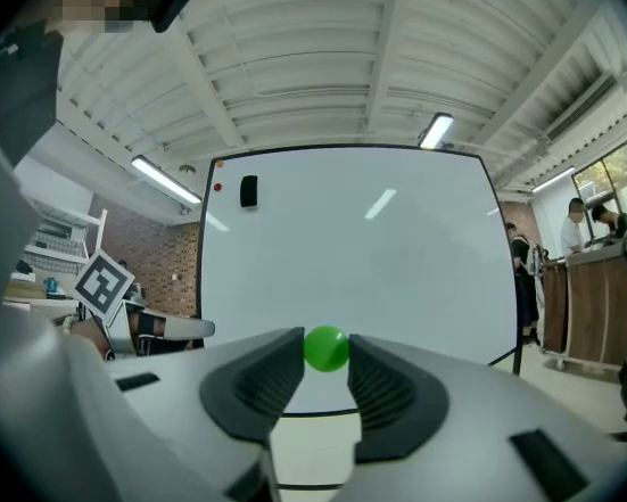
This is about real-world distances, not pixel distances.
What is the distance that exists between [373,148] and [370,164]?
0.083 meters

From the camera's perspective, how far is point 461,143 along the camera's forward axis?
5.227ft

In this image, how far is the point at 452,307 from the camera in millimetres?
444

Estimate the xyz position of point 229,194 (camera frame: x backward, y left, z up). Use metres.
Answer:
(-0.553, 0.295, 0.195)

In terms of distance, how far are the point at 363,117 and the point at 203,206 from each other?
1977 millimetres

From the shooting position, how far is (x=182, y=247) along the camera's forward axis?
9.767 feet

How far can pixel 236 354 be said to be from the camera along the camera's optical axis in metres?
0.063

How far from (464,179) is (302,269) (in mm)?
736

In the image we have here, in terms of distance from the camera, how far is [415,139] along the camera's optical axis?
1826mm

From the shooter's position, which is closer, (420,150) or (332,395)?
(332,395)

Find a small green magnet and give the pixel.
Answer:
(327, 347)

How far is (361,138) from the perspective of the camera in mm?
1808

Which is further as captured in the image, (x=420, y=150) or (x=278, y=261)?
(x=420, y=150)

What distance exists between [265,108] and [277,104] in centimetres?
13.7

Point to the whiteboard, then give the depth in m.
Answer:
(360, 249), 0.493 m

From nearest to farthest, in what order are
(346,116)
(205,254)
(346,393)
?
(346,393), (205,254), (346,116)

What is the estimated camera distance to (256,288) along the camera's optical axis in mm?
488

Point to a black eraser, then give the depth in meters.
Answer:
(248, 191), 0.517 meters

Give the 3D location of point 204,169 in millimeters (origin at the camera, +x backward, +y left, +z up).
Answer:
(-2271, 1701, 1238)

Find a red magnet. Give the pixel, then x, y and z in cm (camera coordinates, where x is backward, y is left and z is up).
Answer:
(216, 187), at (-55.8, 35.1, 22.6)

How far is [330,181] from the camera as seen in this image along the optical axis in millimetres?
540
